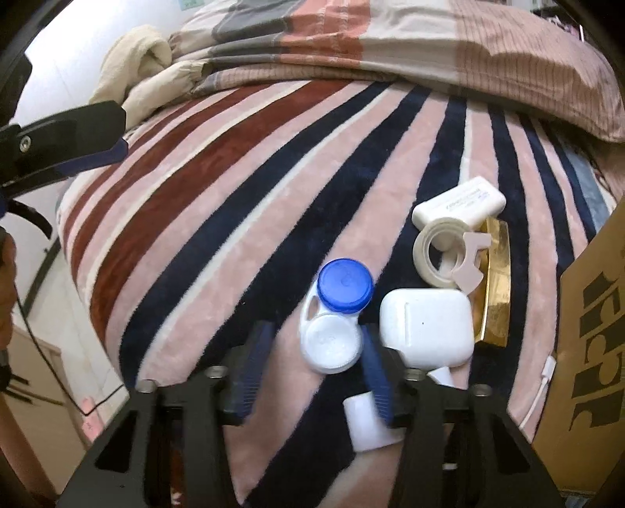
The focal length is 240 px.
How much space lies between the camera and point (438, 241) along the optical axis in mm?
132

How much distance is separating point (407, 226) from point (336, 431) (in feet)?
0.43

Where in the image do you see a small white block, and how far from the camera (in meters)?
(365, 422), 0.087 meters

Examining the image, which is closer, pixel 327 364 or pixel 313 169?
pixel 327 364

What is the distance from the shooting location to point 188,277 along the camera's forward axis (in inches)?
6.03

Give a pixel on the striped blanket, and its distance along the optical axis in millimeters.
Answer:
(242, 219), 174 millimeters

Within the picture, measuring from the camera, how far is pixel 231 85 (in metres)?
0.38

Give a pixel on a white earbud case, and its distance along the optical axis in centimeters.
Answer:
(426,328), 10.4 centimeters

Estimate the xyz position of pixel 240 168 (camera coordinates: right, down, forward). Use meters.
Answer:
(-0.068, -0.094, 0.211)

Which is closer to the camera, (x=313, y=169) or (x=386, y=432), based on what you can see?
(x=386, y=432)

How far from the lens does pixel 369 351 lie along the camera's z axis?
10.2 cm

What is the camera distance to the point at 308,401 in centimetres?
10.6

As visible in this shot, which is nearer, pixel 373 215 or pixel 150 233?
pixel 373 215

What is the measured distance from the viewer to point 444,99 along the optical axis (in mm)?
278

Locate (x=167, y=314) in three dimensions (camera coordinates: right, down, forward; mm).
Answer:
(-98, 33, 140)

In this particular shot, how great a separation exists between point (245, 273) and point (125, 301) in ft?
0.36

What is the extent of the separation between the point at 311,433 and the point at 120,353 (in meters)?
0.15

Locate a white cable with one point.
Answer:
(541, 387)

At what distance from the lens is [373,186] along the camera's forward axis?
0.17 m

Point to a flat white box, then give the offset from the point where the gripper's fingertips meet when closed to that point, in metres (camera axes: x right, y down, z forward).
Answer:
(459, 205), offset (0.100, -0.078, 0.010)

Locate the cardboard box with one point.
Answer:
(594, 313)

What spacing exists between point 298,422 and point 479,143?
0.31m

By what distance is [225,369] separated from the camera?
79mm
